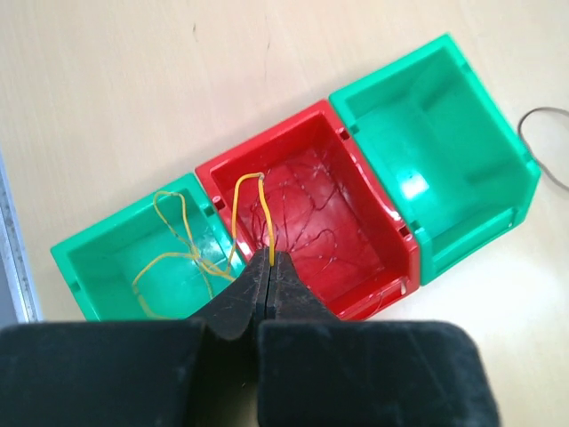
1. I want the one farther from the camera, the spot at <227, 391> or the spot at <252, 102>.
the spot at <252, 102>
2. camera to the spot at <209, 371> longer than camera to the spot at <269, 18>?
no
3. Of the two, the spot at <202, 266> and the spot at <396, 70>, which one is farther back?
the spot at <202, 266>
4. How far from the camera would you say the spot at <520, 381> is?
approximately 33.5 cm
